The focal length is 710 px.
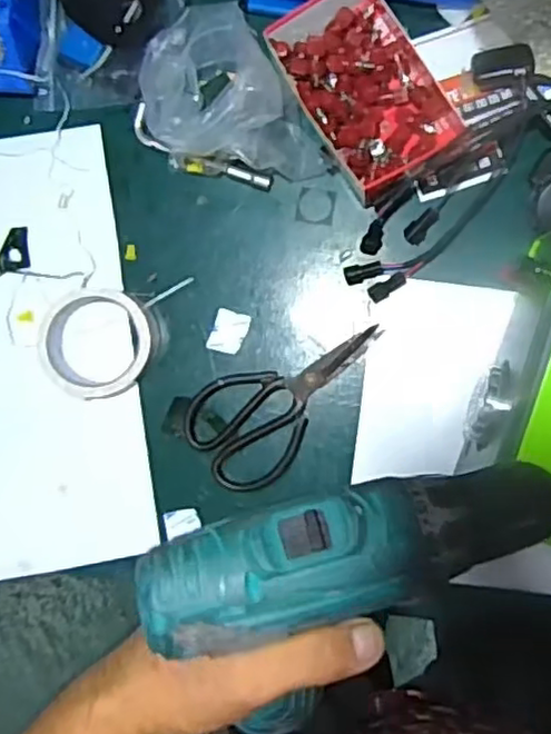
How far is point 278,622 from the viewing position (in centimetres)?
29.9

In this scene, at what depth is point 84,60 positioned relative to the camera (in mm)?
675

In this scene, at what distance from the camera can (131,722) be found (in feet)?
1.116

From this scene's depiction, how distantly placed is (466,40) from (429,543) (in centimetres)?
52.1

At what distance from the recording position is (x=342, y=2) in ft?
2.020

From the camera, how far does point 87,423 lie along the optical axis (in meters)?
0.714

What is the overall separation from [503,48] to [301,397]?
1.268 feet

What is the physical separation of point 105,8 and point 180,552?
1.807 feet

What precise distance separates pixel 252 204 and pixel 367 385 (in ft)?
0.663

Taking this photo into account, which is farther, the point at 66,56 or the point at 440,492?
the point at 66,56

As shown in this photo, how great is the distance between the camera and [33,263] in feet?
2.266

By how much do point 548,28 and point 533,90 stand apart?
0.058 m

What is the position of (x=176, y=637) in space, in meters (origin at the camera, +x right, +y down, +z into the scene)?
(-0.035, 0.101, 0.295)

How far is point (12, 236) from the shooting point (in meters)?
0.690

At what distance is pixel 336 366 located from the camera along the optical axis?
0.658m

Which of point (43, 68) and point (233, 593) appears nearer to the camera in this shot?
point (233, 593)

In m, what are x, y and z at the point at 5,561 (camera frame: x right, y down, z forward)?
(-0.227, 0.163, 0.693)

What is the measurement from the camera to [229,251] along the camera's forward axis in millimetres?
675

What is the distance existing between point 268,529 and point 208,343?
1.266 ft

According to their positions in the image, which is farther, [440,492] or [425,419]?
[425,419]

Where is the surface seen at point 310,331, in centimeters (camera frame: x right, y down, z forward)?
(3.5, -3.5, 66.1)
